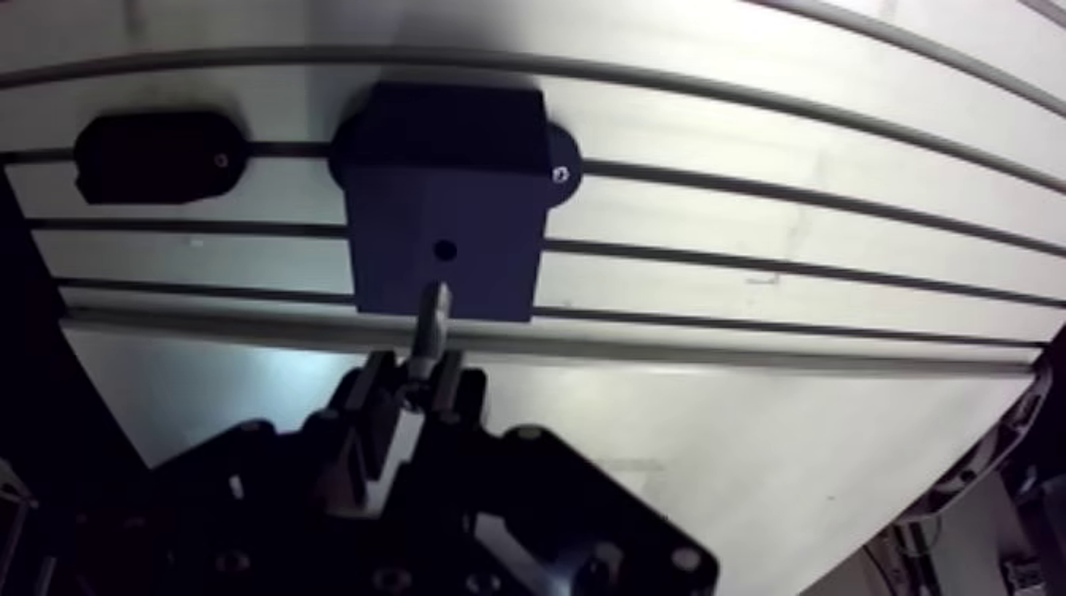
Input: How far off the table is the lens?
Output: ~24.8 centimetres.
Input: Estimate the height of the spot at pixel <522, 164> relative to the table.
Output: ~6.3 centimetres.
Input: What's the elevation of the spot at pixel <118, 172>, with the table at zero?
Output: ~1.8 centimetres.
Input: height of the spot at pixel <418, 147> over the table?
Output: ~5.7 centimetres.
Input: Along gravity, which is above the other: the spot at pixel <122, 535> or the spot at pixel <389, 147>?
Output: The spot at pixel <122, 535>.
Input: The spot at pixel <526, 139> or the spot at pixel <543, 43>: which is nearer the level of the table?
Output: The spot at pixel <543, 43>.
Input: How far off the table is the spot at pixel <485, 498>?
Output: ~18.8 centimetres.
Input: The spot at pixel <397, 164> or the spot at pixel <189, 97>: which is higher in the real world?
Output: The spot at pixel <397, 164>.
